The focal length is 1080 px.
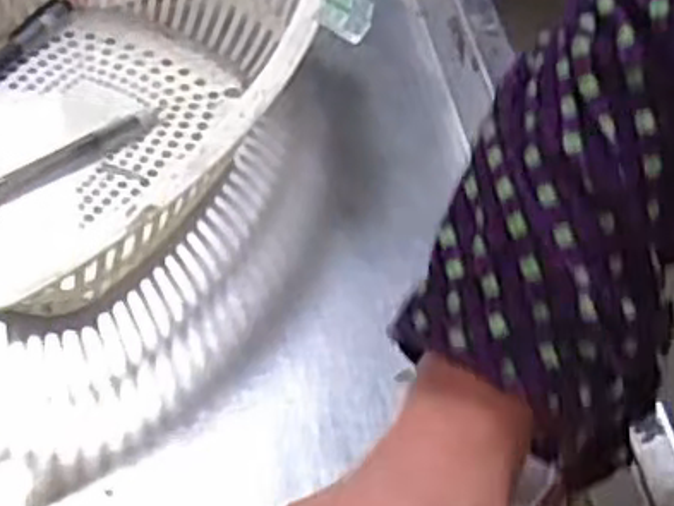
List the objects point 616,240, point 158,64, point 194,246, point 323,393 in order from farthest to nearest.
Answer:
point 158,64 > point 194,246 > point 323,393 > point 616,240

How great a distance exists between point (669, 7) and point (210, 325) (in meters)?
0.251

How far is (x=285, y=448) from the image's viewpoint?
0.464m

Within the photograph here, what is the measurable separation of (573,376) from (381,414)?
14.6 centimetres

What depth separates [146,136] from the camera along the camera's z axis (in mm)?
549

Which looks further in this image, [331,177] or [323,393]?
[331,177]

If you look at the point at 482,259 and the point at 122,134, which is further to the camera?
the point at 122,134

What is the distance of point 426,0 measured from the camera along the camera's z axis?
65.8 centimetres

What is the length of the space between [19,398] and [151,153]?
0.140 meters

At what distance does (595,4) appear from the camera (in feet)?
1.204

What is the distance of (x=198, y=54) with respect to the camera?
0.590m

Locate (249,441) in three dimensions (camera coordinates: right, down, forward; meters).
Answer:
(-0.038, 0.081, 0.464)

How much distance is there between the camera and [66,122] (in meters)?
0.548

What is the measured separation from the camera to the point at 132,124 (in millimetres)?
547

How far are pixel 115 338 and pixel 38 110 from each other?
0.139m

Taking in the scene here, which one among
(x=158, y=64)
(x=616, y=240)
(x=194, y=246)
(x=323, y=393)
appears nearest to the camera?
(x=616, y=240)

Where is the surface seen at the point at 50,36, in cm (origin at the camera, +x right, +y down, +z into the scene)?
(-15.8, -12.0, 58.2)

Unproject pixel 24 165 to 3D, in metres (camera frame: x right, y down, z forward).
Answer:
(-0.155, -0.043, 0.521)

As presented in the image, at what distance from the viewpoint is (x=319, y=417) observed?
471 millimetres

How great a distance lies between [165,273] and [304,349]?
78 millimetres

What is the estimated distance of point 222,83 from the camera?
0.581 meters

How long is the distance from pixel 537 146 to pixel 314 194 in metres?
0.210

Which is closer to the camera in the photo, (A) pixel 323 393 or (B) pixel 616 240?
(B) pixel 616 240
